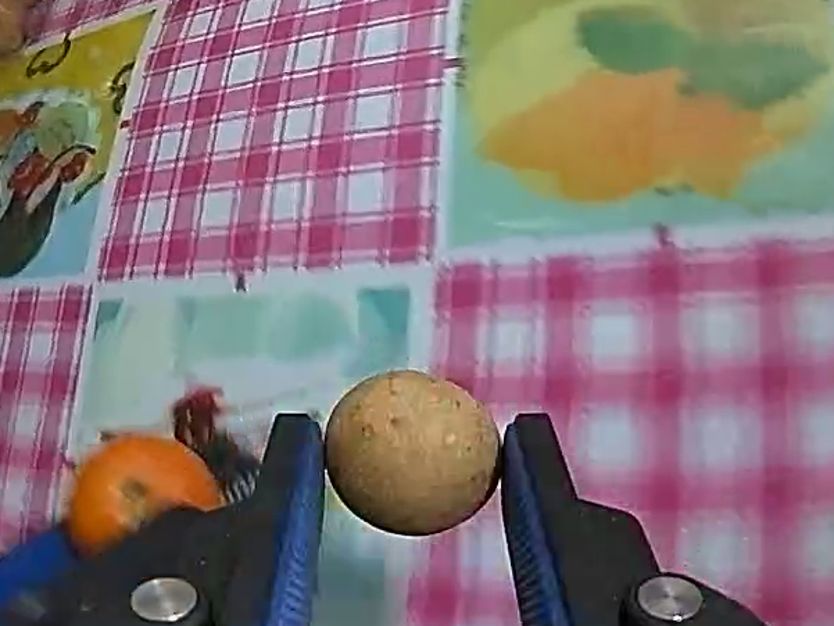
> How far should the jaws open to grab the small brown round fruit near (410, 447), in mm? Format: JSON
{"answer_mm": 25}
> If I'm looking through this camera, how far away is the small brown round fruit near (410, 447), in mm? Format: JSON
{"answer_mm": 115}
